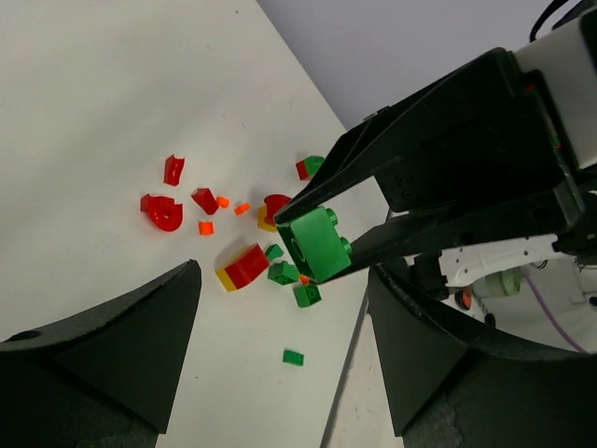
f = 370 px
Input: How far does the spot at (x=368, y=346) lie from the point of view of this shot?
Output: 641 millimeters.
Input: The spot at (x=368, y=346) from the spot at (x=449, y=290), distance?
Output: 171 millimeters.
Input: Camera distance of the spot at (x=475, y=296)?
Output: 1126 millimeters.
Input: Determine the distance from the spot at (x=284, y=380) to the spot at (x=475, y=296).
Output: 855 millimeters.
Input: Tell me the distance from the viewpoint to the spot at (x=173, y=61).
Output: 504 millimeters.
